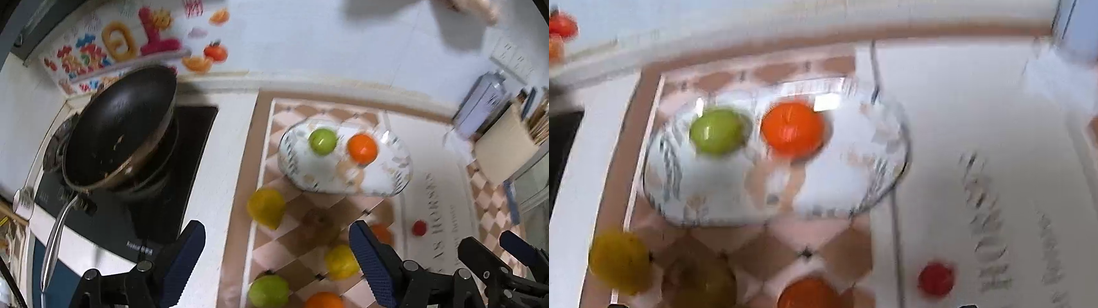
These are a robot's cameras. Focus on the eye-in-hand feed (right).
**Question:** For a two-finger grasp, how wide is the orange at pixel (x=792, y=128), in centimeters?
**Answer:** 6.4

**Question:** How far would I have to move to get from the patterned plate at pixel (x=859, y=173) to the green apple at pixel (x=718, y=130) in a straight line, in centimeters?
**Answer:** 14.5

